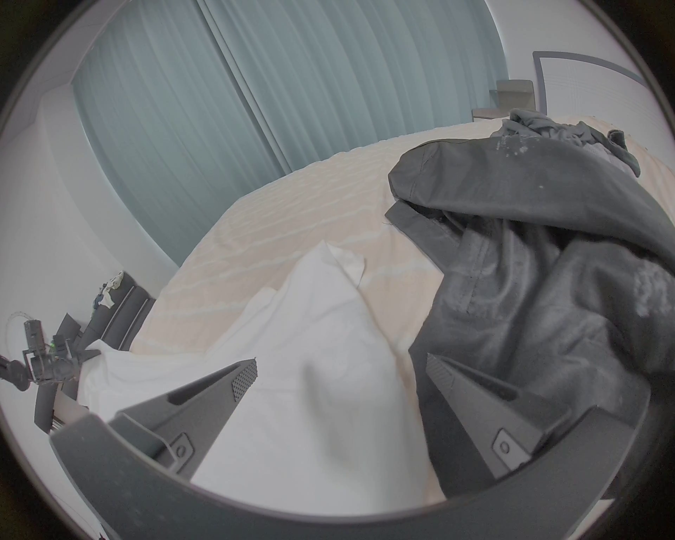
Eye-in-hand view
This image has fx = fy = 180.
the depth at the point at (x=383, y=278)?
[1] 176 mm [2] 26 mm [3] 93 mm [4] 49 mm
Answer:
[1] 176 mm
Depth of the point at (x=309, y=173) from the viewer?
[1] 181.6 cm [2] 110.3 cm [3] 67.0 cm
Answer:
[3] 67.0 cm
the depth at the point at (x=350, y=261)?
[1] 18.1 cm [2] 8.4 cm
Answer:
[1] 18.1 cm
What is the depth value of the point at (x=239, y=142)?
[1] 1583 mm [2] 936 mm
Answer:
[2] 936 mm
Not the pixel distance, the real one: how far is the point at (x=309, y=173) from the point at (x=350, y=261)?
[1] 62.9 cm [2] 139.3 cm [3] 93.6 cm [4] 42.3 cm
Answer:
[1] 62.9 cm
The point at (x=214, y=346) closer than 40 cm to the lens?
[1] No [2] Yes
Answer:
[2] Yes
